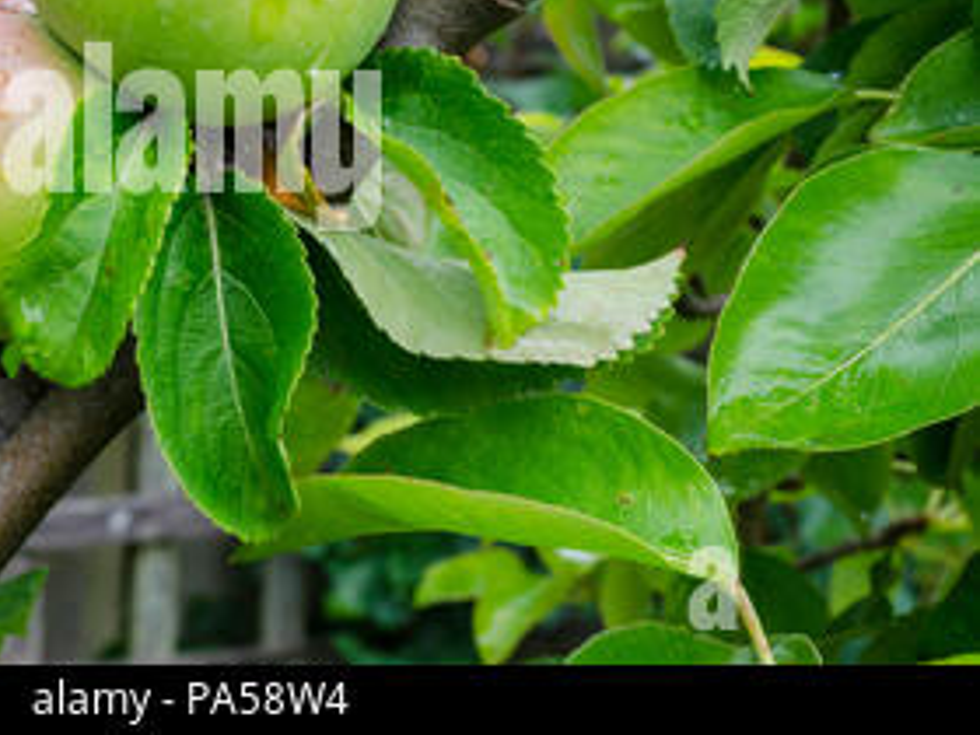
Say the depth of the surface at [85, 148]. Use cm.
39.8 centimetres.
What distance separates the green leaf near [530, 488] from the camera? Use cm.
42.0 centimetres.
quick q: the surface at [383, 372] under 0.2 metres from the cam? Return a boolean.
False
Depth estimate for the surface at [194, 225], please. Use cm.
41.8 centimetres.
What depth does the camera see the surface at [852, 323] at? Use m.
0.426 metres.
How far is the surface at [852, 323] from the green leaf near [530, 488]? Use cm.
6.7 centimetres.
